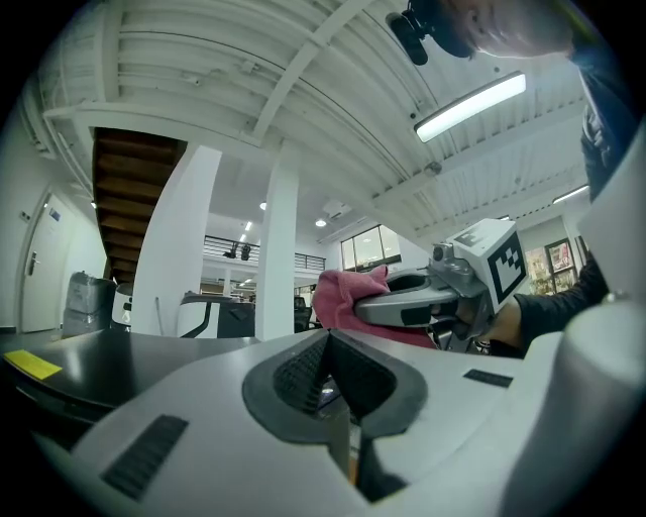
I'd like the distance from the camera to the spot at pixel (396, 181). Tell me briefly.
About 6.7 feet from the camera.
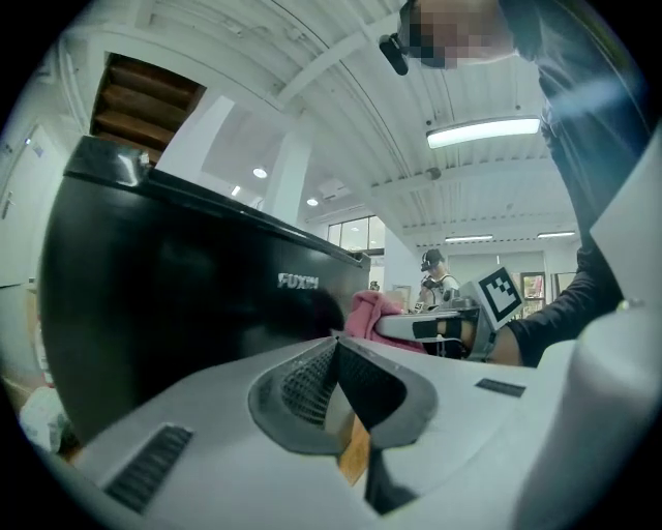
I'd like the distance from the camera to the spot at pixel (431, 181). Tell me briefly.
About 6.3 feet from the camera.
